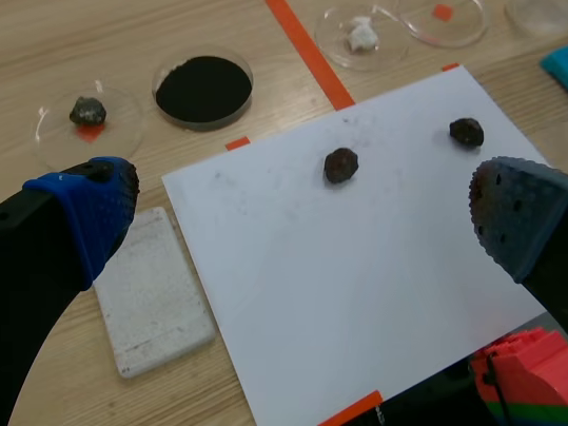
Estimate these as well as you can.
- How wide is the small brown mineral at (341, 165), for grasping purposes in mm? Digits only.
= 25
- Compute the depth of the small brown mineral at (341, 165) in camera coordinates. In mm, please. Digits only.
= 316
